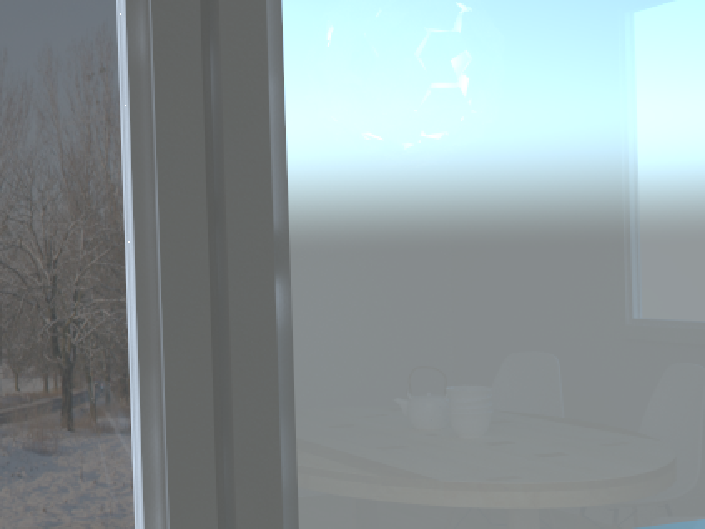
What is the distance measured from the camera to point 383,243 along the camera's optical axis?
6.84 feet

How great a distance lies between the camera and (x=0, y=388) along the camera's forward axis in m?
1.89

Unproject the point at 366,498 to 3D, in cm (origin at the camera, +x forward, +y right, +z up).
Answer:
(207, 2, -33)

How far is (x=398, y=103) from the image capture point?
2092 mm

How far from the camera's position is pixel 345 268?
2061mm

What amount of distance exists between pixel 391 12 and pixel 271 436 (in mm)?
616

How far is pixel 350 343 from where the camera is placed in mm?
2063

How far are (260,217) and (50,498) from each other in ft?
1.47

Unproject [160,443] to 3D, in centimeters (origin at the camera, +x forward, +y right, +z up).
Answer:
(195, -25, -23)

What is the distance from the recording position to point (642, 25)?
2.24 metres

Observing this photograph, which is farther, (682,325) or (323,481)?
(682,325)

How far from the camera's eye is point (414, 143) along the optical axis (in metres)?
2.10

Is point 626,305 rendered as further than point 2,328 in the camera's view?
Yes

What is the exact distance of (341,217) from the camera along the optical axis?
2.06m

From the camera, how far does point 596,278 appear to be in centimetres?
221

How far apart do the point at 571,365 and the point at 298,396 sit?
1.42 ft

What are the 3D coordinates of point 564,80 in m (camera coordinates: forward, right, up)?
(2.19, 0.32, 0.28)

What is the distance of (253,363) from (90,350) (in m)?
0.21

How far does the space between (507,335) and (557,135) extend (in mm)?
309

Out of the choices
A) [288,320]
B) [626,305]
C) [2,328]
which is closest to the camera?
[2,328]

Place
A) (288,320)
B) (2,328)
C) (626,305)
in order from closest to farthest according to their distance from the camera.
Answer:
(2,328) → (288,320) → (626,305)

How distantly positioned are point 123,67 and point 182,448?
499 millimetres

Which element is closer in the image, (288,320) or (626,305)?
(288,320)
